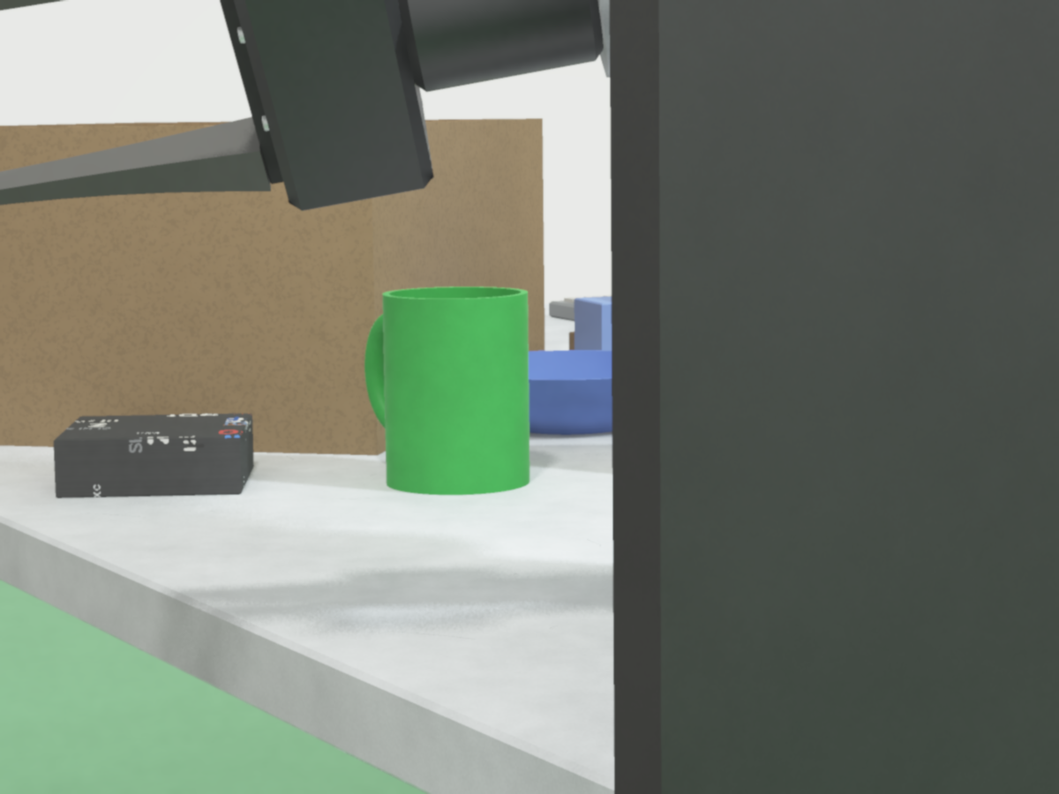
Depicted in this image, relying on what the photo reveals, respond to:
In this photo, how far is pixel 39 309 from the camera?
114.1cm

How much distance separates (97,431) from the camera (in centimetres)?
101.4

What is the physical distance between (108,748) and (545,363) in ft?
5.460

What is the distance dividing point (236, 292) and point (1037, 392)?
23.65 inches

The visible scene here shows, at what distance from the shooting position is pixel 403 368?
0.995 metres

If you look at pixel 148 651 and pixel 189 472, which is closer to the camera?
pixel 148 651

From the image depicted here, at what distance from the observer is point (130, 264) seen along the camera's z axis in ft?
3.694

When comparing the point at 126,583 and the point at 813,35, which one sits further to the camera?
the point at 126,583

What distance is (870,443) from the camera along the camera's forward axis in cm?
56.0

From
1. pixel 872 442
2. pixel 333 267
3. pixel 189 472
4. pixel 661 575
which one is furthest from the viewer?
pixel 333 267

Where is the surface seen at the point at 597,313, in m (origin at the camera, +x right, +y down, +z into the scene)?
(0.041, -0.051, 1.317)

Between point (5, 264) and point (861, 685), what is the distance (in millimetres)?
697

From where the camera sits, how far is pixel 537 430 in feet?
3.845

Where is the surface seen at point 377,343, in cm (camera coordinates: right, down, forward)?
(-7.5, -2.6, 106.2)

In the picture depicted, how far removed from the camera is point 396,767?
0.666m

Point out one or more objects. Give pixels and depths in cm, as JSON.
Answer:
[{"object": "mug", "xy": [452, 389], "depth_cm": 98.6}]

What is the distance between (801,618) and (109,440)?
515mm

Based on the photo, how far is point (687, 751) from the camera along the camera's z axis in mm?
537
